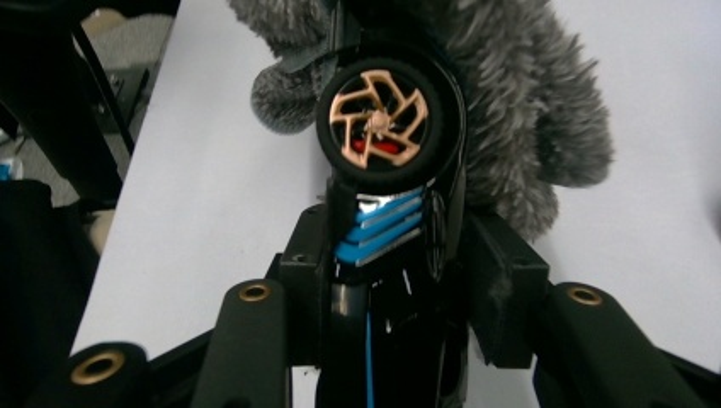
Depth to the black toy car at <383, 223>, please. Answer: The depth is 0.076 m.
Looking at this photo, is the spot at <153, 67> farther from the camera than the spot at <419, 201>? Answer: Yes.
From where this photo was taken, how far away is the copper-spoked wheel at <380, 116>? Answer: 0.075 m or so.
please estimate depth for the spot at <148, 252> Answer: 0.176 m, roughly.
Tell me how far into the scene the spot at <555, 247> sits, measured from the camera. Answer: Maybe 0.177 m.
